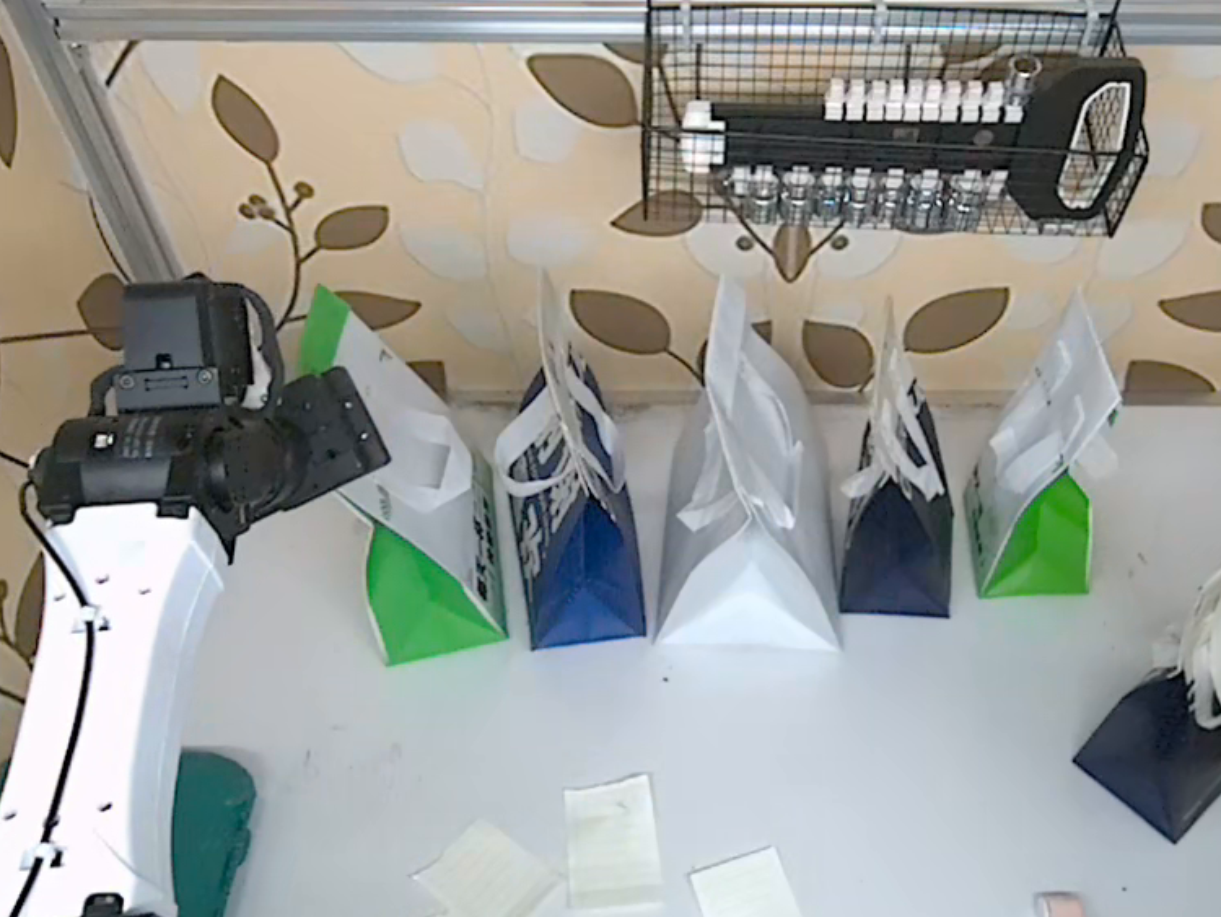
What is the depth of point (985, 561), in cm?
105.0
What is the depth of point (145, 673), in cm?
47.3
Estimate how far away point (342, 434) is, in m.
0.71
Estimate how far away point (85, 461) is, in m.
0.53
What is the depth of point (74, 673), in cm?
47.2
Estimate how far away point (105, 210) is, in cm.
106.6
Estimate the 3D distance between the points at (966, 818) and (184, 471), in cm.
62.7
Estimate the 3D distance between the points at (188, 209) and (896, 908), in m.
0.87
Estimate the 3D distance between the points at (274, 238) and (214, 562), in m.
0.68
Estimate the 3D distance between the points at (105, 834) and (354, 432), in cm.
33.7
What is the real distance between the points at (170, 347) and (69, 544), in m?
0.12
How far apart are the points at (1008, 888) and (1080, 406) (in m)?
0.37
